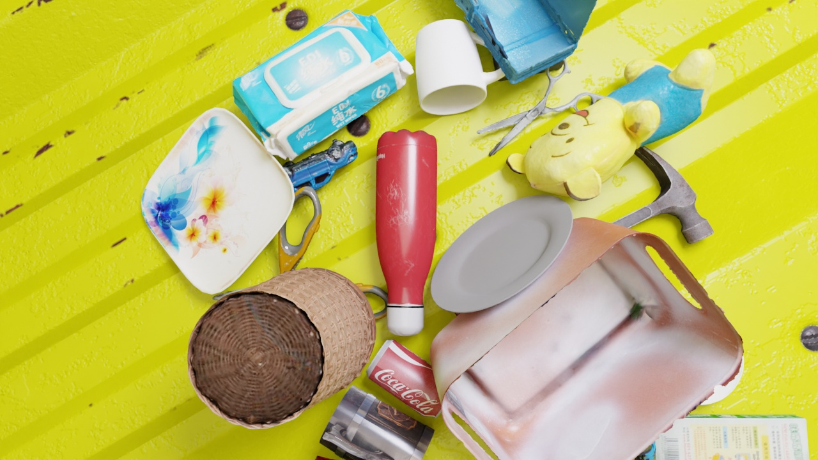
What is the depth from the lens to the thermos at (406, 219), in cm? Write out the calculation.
Edges: (406, 129), (406, 335)
Real span across the line of sight ~ 24.4 cm
Span in the image = 335 - 129 = 206 px
Focal length ~ 590 px
Distance from the camera = focal length * real span / span in the image = 590 * 24.4 / 206 = 69.9 cm
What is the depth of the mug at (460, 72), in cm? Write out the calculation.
Edges: (452, 19), (452, 114)
Real span across the line of sight ~ 11.5 cm
Span in the image = 114 - 19 = 95 px
Distance from the camera = focal length * real span / span in the image = 590 * 11.5 / 95 = 71.4 cm
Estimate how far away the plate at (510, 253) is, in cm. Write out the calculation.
Edges: (435, 302), (567, 203)
Real span across the line of sight ~ 18.2 cm
Span in the image = sqrt((567 - 435)**2 + (302 - 203)**2) = 165 px
Distance from the camera = focal length * real span / span in the image = 590 * 18.2 / 165 = 65.1 cm
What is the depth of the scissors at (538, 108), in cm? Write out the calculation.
Edges: (488, 155), (603, 96)
Real span across the line of sight ~ 15.9 cm
Span in the image = sqrt((603 - 488)**2 + (155 - 96)**2) = 129 px
Distance from the camera = focal length * real span / span in the image = 590 * 15.9 / 129 = 72.7 cm
